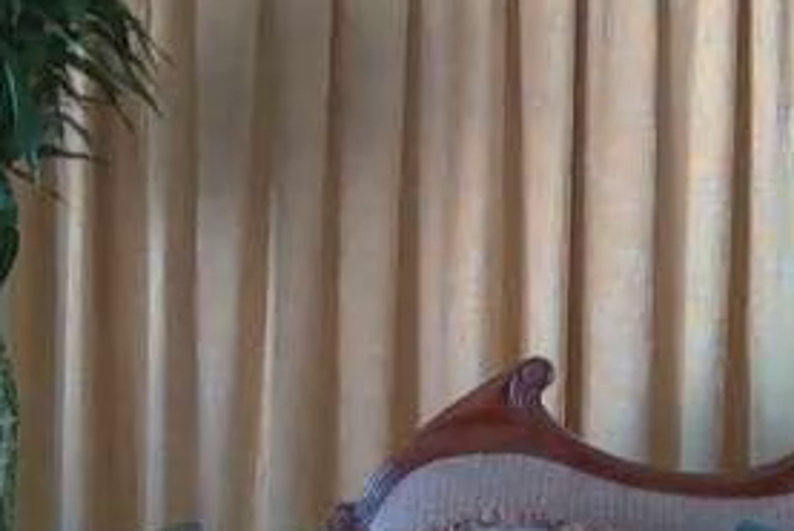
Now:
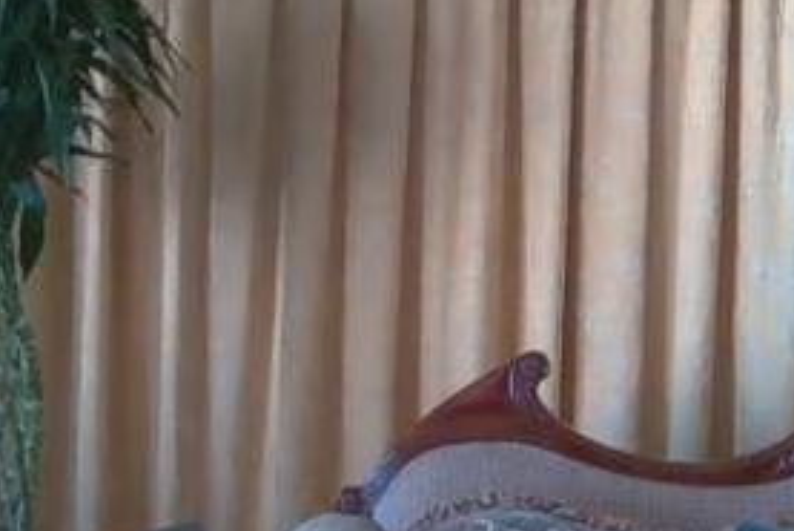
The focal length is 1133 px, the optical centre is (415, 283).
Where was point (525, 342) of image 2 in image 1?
[528, 348]
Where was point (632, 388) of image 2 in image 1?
[641, 394]
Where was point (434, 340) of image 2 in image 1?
[432, 346]
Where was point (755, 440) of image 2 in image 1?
[772, 448]
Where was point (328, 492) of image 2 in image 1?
[322, 509]
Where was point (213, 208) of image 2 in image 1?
[200, 210]
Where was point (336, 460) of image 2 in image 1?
[332, 476]
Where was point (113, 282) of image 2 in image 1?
[97, 289]
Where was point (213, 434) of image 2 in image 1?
[204, 446]
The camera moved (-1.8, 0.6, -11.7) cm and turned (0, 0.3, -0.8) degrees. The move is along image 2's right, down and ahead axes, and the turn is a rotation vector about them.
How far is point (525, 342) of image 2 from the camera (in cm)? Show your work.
In image 1: (528, 348)
Lens distortion: small
Without the rotation = (528, 348) rotated by (0, -0.3, 0.8) degrees = (521, 349)
Parallax in y = 349 - 342 = 7 px, too small to triangulate
Depth by eye: about 254.2 cm
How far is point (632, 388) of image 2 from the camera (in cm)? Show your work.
In image 1: (641, 394)
Lens distortion: small
Without the rotation = (641, 394) rotated by (0, -0.3, 0.8) degrees = (633, 397)
Parallax in y = 397 - 388 = 9 px, too small to triangulate
Depth by eye: about 250.7 cm
